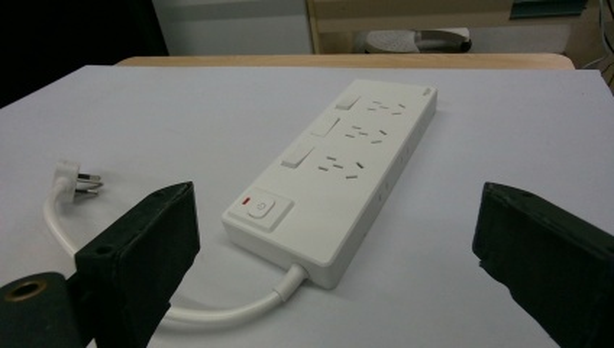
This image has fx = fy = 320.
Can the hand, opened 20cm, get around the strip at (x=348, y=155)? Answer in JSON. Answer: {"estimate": true}
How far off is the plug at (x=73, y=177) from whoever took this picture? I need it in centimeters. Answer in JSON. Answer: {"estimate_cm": 26.9}
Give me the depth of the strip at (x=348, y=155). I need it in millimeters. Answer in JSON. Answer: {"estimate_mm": 240}
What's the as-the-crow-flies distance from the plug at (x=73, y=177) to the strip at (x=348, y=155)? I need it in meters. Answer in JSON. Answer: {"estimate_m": 0.235}
